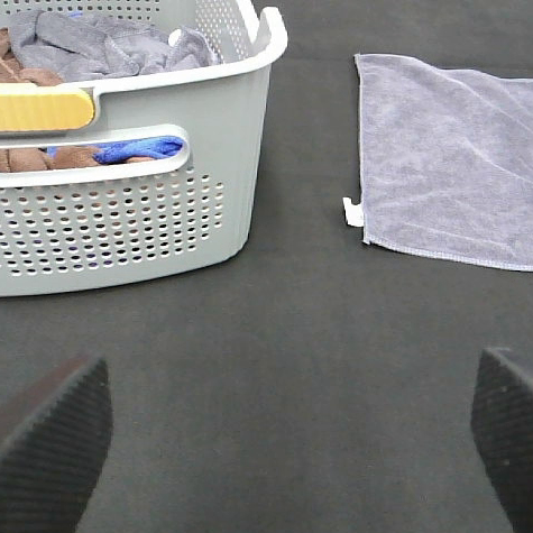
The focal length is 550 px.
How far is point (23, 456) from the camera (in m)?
0.08
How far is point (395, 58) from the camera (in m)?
0.71
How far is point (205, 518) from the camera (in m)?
0.34
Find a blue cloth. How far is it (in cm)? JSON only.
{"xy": [161, 146], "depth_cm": 44.3}
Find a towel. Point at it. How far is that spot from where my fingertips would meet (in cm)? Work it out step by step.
Where the fingertips would meet: pixel (291, 390), depth ≈ 12.1 cm
Towel: pixel (88, 45), depth ≈ 54.1 cm
Ahead = object depth - fingertip depth = 54.1 - 12.1 = 42.0 cm
Right of the fingertips ≈ -19.7 cm
Down from the fingertips ≈ -22.5 cm
Total distance = √(ahead² + right² + down²) = √(42.0² + (-19.7)² + (-22.5)²) = 51.6 cm
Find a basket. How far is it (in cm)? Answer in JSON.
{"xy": [53, 230], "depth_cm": 37.0}
